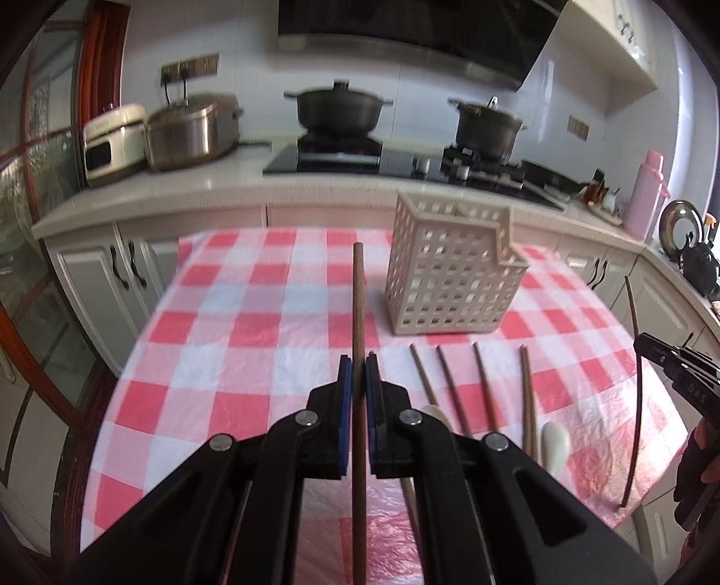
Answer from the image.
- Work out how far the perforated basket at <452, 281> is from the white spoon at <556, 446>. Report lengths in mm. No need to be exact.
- Straight line: 203 mm.
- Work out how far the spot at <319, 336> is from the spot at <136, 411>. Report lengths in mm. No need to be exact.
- Straight line: 221 mm.
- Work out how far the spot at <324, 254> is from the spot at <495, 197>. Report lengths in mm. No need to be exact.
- Straight line: 411 mm.
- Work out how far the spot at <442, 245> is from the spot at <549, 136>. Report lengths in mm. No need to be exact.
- Straight line: 1303 mm.
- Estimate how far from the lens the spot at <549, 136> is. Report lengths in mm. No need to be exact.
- The depth is 931 mm.
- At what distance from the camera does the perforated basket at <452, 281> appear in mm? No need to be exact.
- Its depth is about 271 mm.
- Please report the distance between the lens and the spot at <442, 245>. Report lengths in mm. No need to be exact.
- Close to 243 mm.
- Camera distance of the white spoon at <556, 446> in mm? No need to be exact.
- Estimated at 187 mm.
